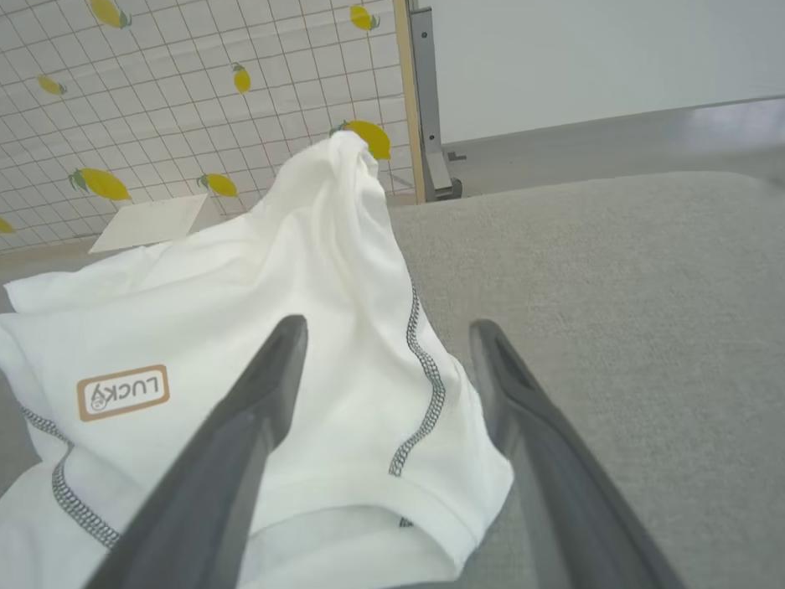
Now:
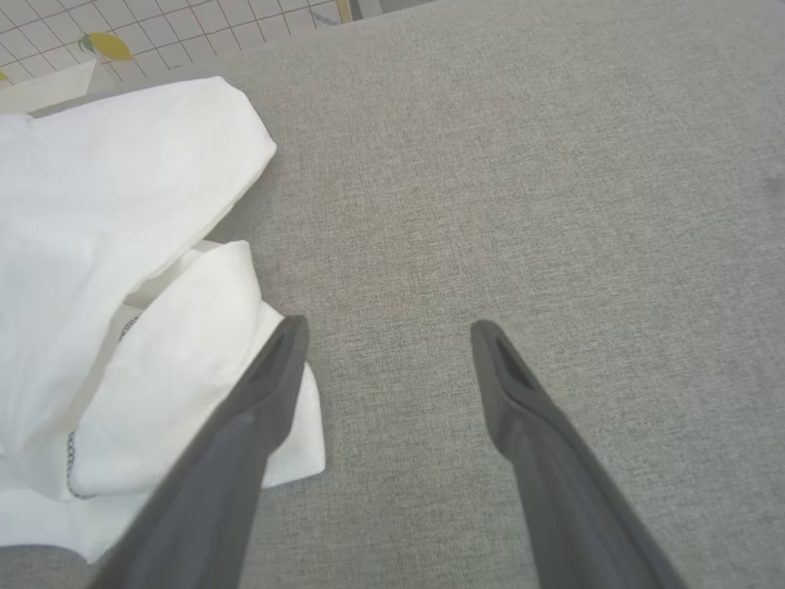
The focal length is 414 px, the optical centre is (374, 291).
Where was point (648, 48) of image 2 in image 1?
[704, 250]
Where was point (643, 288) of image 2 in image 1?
[723, 469]
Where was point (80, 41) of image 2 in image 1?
[199, 178]
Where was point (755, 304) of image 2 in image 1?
out of view
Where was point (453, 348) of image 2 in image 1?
hidden
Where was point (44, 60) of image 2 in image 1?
[165, 189]
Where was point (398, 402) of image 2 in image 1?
[498, 555]
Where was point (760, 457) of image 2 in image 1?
out of view
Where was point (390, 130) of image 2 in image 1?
[484, 299]
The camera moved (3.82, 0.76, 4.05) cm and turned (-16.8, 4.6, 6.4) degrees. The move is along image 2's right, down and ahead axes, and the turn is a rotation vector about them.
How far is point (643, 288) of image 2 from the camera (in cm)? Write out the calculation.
In image 1: (723, 469)
Lens distortion: too large to triangulate
Estimated depth ≈ 17.4 cm
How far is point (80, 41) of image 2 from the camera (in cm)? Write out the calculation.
In image 1: (199, 178)
Lens distortion: too large to triangulate
Estimated depth ≈ 68.1 cm
